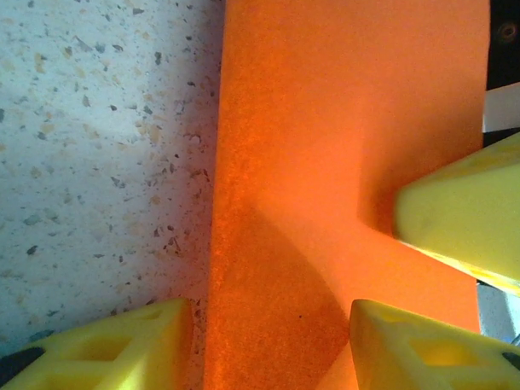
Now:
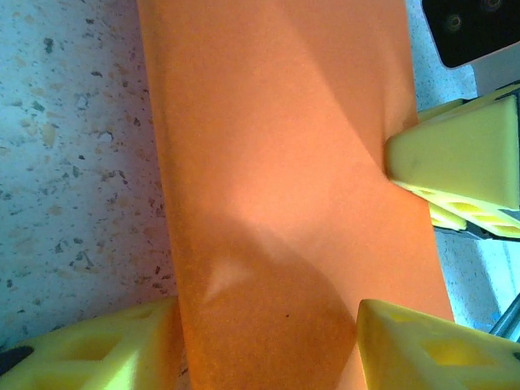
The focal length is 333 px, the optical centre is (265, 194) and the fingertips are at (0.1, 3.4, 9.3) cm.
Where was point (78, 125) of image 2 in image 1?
[175, 128]
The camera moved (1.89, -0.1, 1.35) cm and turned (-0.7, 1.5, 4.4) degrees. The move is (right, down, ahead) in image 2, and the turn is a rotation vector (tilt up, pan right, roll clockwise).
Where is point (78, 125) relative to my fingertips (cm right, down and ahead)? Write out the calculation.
Same point in image 1: (175, 128)
Lens distortion: small
Corrected for the turn = (175, 128) rotated by (0.7, -1.5, -4.4) degrees = (160, 131)
Shift in x = 160 - 78 = 82 px
Pixels from centre = 160 - 265 = -105 px
Depth = (focal length · move right - pixels from centre · move ahead) / shift = (333 · 1.89 - (-105) · 1.35) / 82 = (629.37 - (-141.75)) / 82 = 771.12 / 82 = 9.4 cm
Right of the camera = (x - centre x) · depth / focal length = (78 - 265) · 9.4 / 333 = -5.3 cm
Down from the camera = (y - centre y) · depth / focal length = (125 - 194) · 9.4 / 333 = -1.9 cm
From the fingertips = (right, down, depth) - fingertips = (-5.3, -1.9, 9.4) - (0.1, 3.4, 9.3) = (-5.4, -5.3, 0.1) cm
Is that point where the fingertips would close? no
